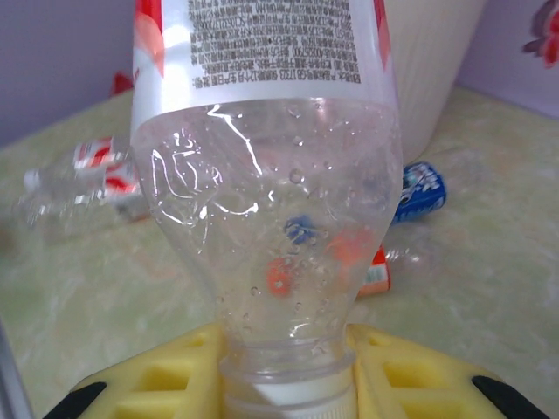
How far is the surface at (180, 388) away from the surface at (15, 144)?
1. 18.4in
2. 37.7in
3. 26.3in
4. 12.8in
3
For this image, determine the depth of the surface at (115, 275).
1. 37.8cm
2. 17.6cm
1
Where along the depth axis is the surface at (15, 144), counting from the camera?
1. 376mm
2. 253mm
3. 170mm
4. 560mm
4
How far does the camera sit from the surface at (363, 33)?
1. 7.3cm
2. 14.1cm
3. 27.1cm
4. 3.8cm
1
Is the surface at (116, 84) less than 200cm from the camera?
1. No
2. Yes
2
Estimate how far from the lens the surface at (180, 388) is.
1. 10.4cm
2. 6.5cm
2
